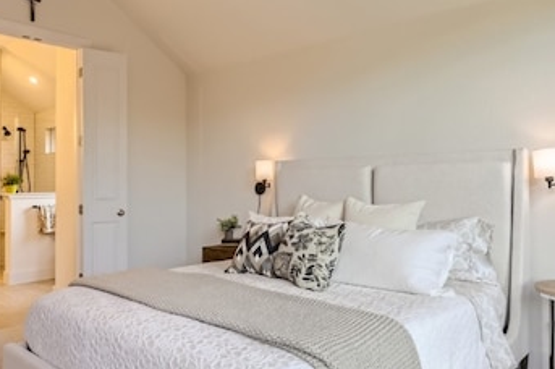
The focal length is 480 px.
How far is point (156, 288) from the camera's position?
2.48m

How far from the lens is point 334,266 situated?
2.74m

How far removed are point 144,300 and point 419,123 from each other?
7.50 ft

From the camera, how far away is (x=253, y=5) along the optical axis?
404 cm

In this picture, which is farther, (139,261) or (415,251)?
(139,261)

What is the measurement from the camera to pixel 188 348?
5.70 feet

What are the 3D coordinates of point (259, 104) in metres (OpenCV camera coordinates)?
(-0.17, -0.78, 4.64)

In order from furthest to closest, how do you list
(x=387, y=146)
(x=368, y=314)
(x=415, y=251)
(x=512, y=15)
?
(x=387, y=146), (x=512, y=15), (x=415, y=251), (x=368, y=314)

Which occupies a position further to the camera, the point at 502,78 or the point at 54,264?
the point at 54,264

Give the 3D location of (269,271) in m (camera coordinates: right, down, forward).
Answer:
(-0.05, 0.52, 2.90)

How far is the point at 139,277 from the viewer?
274 cm

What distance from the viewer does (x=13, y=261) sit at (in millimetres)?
5704

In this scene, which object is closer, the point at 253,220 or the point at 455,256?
the point at 455,256

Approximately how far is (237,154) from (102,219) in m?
1.43

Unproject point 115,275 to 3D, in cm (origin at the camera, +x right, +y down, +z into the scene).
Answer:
(-94, 53, 282)

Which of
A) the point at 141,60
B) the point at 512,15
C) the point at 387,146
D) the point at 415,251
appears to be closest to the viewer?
the point at 415,251

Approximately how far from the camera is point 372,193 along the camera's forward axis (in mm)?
3577

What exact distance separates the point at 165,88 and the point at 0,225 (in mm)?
3137

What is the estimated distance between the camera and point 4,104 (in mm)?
6762

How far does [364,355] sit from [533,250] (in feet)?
6.09

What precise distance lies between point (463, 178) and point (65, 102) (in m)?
4.19

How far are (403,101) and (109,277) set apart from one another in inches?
93.7

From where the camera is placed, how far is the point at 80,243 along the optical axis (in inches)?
176
